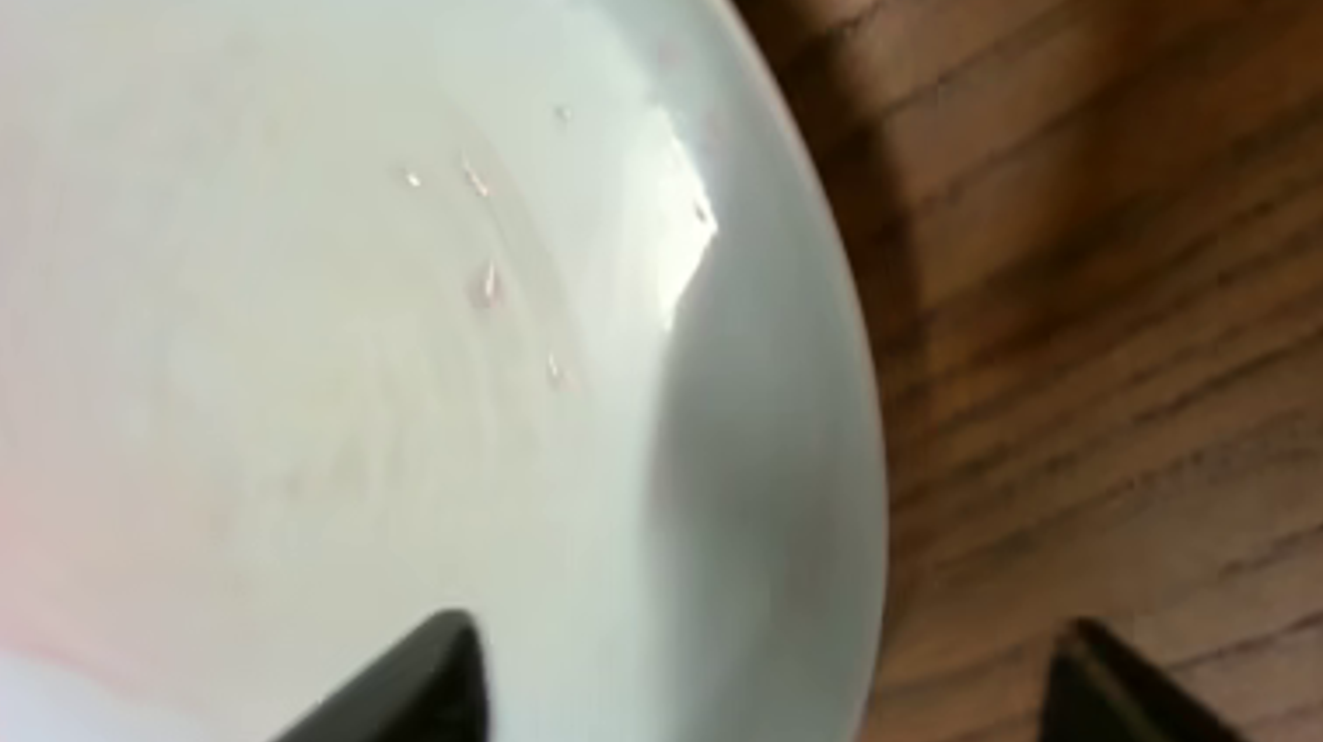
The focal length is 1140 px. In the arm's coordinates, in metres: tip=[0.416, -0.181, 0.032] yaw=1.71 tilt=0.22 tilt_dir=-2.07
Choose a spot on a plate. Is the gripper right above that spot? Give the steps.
Plate: at (176, 236)
Spot straight below the gripper: (813, 490)
Gap right in the picture ≈ -0.077 m
Gap up in the picture ≈ 0.024 m
Picture right, in the arm's axes = (cos(yaw), sin(yaw)) = (cos(1.71), sin(1.71)) = (-0.139, 0.990)
Picture up, in the arm's axes = (-sin(yaw), cos(yaw)) = (-0.990, -0.139)
Move = gap right × picture right + gap up × picture up = -0.077 × (-0.139, 0.990) + 0.024 × (-0.990, -0.139) = (-0.013, -0.080) m
Target = tip + move = (0.416, -0.181) + (-0.013, -0.080) = (0.403, -0.261) m
Distance to move = √((-0.013)² + (-0.080)²) = 0.081 m
Lined up (within 0.02 m)? 0.081 ≥ 0.02, so no
